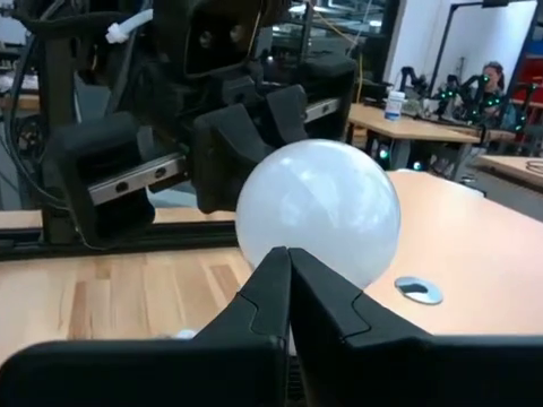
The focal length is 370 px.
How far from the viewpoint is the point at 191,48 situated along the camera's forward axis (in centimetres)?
19.3

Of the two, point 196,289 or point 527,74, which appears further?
point 527,74

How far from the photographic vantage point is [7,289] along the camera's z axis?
0.47m

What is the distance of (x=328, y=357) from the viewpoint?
0.226ft

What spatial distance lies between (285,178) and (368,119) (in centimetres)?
265.1

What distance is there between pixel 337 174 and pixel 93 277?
485mm

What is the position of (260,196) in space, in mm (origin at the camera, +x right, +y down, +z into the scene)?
(-4, -3, 137)

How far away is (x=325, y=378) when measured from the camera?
0.07 m

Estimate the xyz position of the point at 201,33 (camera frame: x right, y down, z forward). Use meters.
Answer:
(-0.037, -0.090, 0.193)

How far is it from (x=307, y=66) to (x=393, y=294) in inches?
17.90

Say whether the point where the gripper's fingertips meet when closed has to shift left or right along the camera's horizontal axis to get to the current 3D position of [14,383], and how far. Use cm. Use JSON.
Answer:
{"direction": "left", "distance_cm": 3.1}

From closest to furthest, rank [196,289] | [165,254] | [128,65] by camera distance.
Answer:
[128,65] < [196,289] < [165,254]

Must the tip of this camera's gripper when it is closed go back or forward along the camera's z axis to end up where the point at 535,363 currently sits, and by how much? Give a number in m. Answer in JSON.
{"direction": "back", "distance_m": 0.073}

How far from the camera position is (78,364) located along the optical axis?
0.03 meters

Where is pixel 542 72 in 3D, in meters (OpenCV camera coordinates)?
(3.332, -1.609, 4.588)

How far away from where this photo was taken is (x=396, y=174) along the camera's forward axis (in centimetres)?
130.7

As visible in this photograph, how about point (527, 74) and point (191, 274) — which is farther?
point (527, 74)

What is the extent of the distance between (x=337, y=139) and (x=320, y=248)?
152 mm

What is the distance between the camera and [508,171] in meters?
1.43

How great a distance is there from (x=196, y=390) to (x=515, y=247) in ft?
3.21

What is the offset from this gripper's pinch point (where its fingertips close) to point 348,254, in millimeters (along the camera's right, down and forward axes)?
(20, 0, 23)

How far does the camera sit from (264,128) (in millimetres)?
194

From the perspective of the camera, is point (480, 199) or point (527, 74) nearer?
point (480, 199)

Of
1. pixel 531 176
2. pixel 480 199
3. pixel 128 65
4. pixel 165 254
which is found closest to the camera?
pixel 128 65

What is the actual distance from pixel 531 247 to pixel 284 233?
3.055 feet

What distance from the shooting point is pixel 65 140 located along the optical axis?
0.507 feet

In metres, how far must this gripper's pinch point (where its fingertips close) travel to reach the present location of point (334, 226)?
0.03
